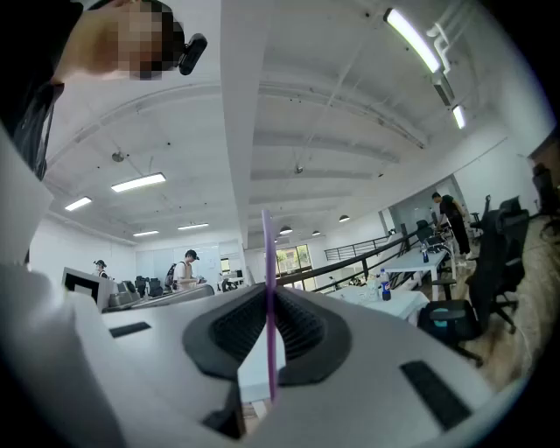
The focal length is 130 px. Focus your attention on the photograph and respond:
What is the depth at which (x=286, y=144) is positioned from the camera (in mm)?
2451

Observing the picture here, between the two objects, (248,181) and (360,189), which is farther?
(360,189)

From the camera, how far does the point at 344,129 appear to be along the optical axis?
233.8 centimetres

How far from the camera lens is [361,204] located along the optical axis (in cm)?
533.9

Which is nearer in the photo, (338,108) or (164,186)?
(338,108)

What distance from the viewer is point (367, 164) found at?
12.398ft

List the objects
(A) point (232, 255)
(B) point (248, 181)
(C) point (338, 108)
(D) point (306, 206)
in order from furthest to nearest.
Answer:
(D) point (306, 206), (A) point (232, 255), (C) point (338, 108), (B) point (248, 181)

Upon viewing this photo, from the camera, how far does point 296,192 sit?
16.092 feet

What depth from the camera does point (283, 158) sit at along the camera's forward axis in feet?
10.15

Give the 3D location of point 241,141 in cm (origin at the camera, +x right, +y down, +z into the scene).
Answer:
(-26.7, -61.0, 88.0)

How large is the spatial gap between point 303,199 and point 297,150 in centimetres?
241.5

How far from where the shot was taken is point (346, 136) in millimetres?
2537

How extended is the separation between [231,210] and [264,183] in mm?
2052

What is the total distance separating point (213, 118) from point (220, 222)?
403.5cm

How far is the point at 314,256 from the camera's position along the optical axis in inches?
270.09

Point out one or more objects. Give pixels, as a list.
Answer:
- straw (268, 288)

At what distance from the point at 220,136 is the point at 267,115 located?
919 millimetres

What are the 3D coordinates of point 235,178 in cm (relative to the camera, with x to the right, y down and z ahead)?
(-42.5, -45.6, 130.2)
